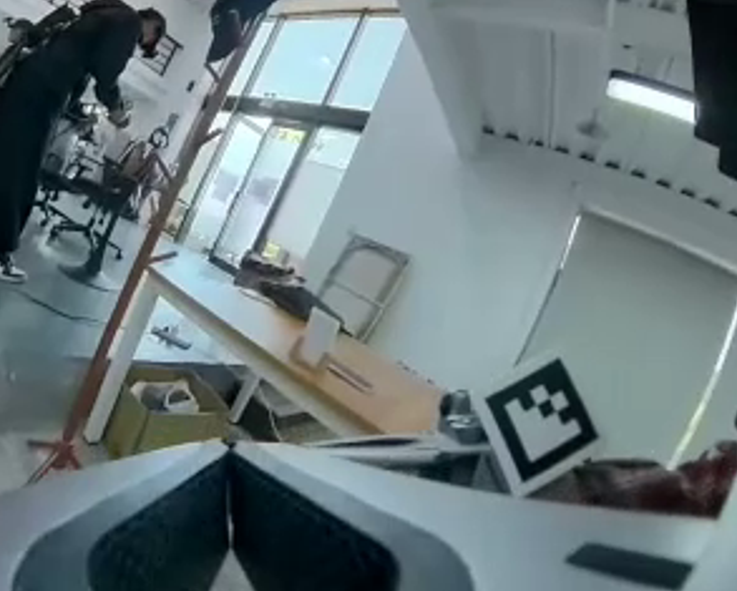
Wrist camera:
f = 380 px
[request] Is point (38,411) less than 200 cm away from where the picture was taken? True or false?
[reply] true
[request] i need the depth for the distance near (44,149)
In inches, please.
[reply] about 45.8 in
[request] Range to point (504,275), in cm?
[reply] about 376.8 cm
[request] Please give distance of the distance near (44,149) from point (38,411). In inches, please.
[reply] about 45.3 in
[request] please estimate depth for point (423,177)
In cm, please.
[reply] about 407.8 cm
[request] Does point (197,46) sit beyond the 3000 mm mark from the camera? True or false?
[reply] true
